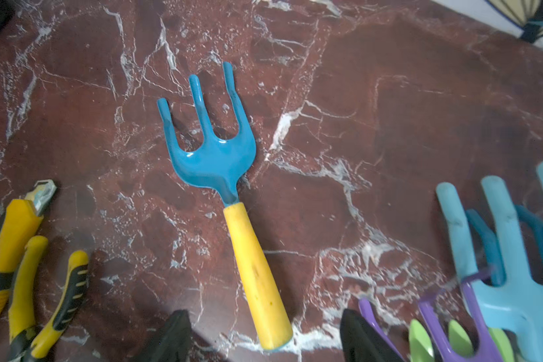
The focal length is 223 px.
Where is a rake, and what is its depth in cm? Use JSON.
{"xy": [226, 191], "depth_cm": 18.4}
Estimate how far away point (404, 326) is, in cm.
17.1
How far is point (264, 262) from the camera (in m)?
0.167
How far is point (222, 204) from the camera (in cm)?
19.5
